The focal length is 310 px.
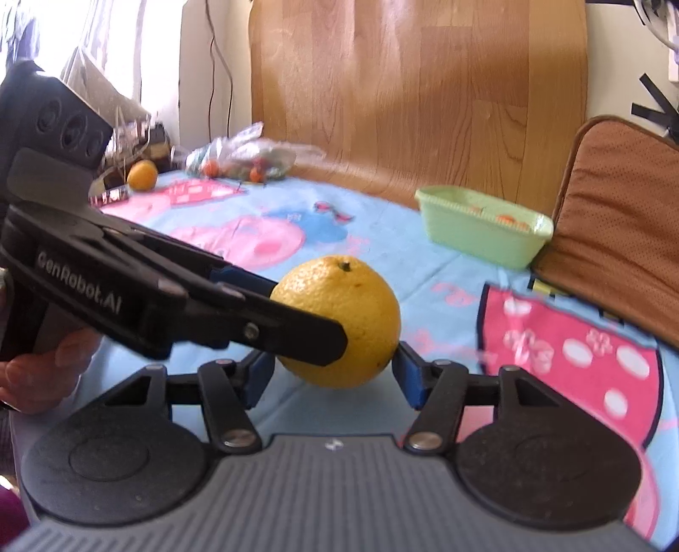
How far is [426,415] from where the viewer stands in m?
0.066

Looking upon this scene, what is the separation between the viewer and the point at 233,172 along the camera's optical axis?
1.960 feet

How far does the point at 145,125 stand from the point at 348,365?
102.4 centimetres

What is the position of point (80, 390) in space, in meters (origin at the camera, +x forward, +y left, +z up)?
(0.140, 0.156, -0.074)

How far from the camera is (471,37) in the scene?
1.105ft

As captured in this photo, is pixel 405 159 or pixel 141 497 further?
pixel 405 159

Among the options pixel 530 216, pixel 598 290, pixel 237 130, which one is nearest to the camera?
pixel 598 290

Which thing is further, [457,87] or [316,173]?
[316,173]

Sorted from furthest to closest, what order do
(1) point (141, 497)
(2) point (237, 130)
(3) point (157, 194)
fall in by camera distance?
1. (2) point (237, 130)
2. (3) point (157, 194)
3. (1) point (141, 497)

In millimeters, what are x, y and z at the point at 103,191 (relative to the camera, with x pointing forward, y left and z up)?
(644, 589, 209)

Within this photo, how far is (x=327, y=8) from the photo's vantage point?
47.8 centimetres

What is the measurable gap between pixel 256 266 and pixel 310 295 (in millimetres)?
179

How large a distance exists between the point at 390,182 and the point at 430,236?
225mm

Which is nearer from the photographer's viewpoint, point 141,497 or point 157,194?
point 141,497

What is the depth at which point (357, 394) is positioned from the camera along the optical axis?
0.534ft

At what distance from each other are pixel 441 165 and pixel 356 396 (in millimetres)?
437

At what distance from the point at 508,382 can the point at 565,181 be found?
420 mm

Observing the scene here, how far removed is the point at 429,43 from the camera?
38.7 cm

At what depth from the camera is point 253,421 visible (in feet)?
0.479

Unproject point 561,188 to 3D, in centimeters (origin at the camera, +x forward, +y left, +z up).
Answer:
(35.3, -32.8, 11.9)

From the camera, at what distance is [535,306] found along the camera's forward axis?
0.239 m

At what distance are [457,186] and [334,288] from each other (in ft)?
1.416

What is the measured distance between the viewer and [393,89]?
1.552 ft
